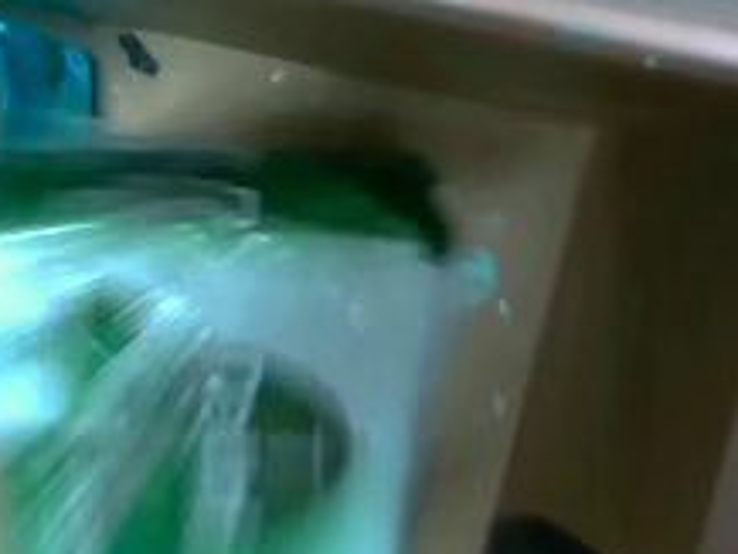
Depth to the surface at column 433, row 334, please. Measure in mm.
It's roughly 192 millimeters from the lens.

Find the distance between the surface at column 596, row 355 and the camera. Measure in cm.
I'd say 19.3 centimeters.

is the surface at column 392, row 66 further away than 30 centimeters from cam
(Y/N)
N

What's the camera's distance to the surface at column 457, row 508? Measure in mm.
I'd estimate 195 millimeters.

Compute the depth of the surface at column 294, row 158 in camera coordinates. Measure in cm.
The depth is 18.9 centimeters.

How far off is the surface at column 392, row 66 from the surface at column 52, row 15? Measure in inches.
Just about 2.3 inches.

